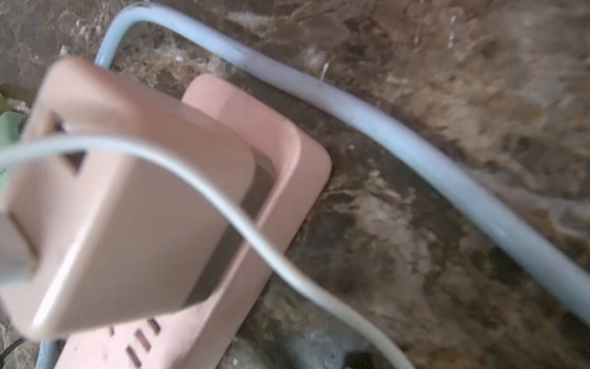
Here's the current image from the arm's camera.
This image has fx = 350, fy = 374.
the pink charger at (x=128, y=220) depth from viewpoint:
0.056 m.
the pink charger at (x=128, y=220) ↔ point (x=383, y=315) distance:
0.072 m.
point (x=425, y=287) camera distance:
0.095 m.
